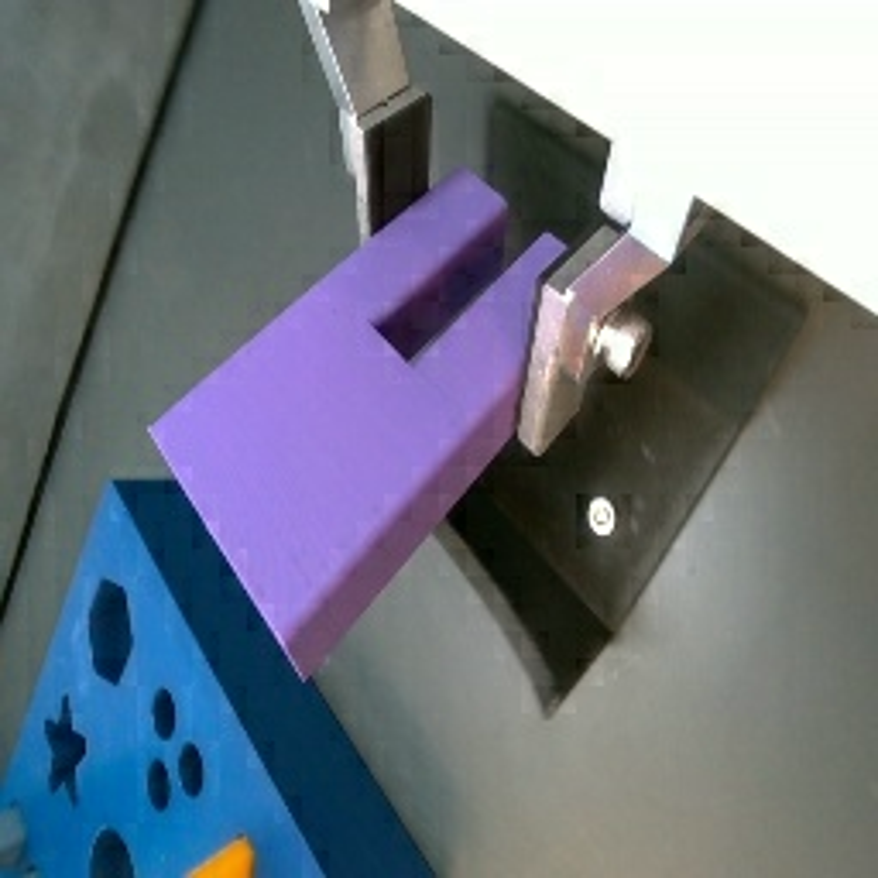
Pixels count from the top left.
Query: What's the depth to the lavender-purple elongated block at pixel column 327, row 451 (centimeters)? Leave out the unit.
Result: 12.2
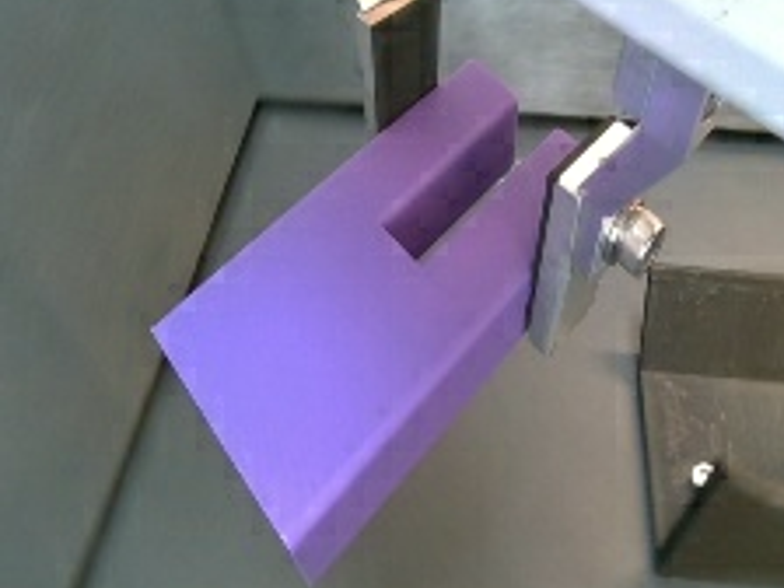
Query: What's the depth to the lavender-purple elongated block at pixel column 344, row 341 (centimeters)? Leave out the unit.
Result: 12.4
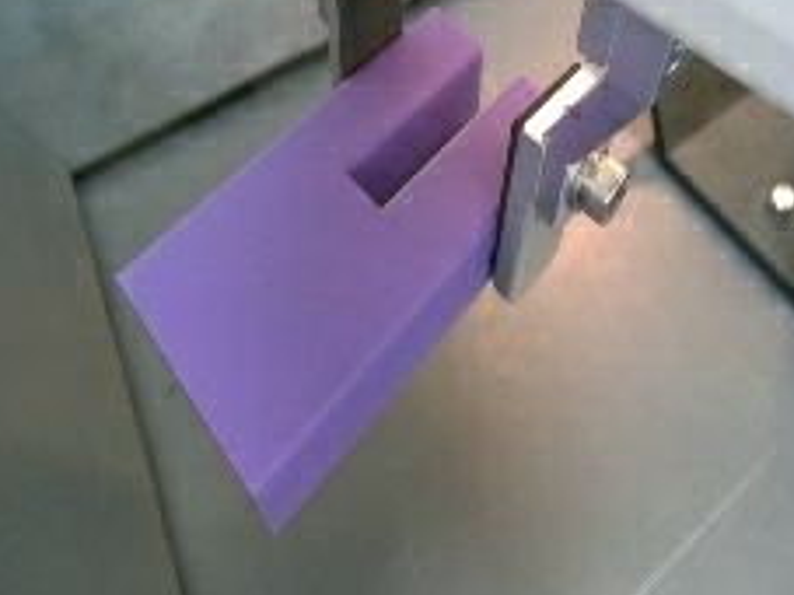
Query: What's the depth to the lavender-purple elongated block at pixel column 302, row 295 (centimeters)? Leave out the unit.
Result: 12.0
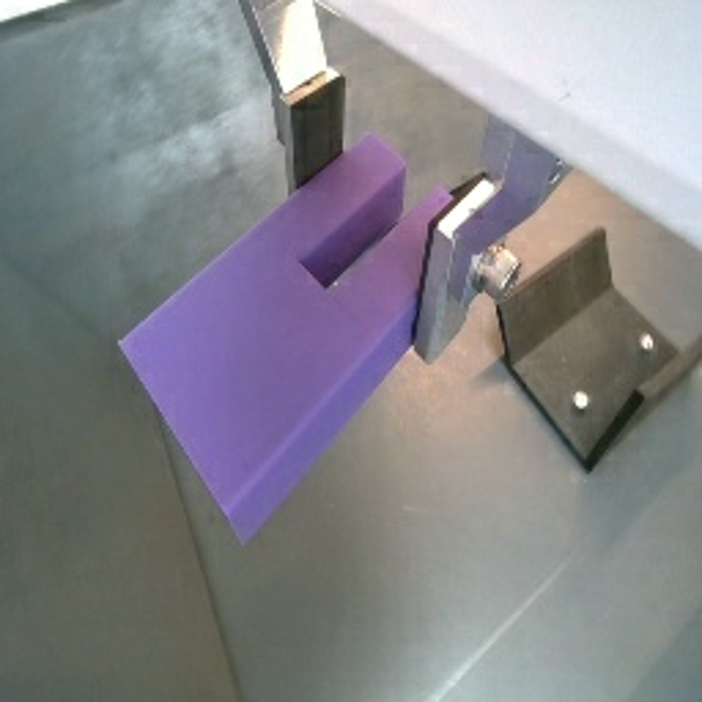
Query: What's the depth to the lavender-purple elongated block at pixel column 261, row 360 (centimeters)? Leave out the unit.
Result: 12.4
